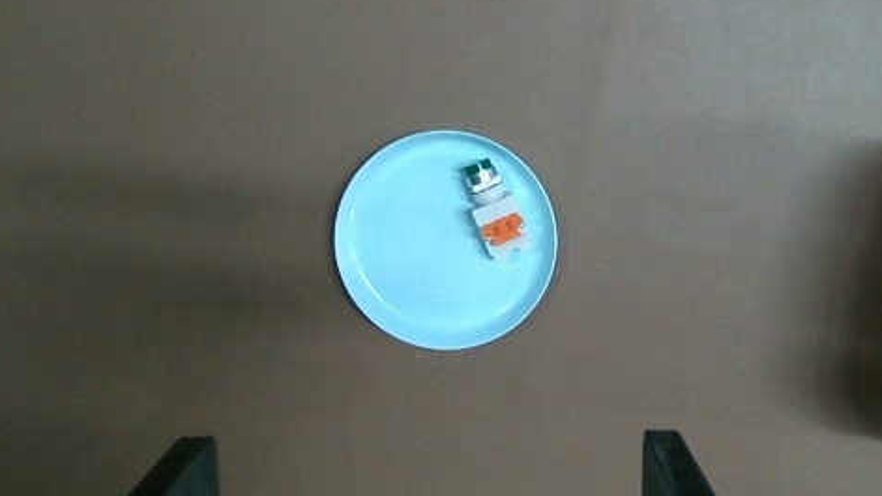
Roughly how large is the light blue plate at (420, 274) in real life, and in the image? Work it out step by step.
Actual size ≈ 18.4 cm
Edge pixels: (336, 240), (557, 240)
Size in the image = 557 − 336 = 221 px
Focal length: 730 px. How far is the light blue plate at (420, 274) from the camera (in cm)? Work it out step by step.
Depth = focal length × actual size / size in the image = 730 × 18.4 / 221 = 60.8 cm
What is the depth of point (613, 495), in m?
0.64
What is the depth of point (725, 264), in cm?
61.0
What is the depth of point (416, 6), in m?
0.59
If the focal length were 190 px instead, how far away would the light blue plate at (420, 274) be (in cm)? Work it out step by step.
Depth = focal length × actual size / size in the image = 190 × 18.4 / 221 = 15.8 cm
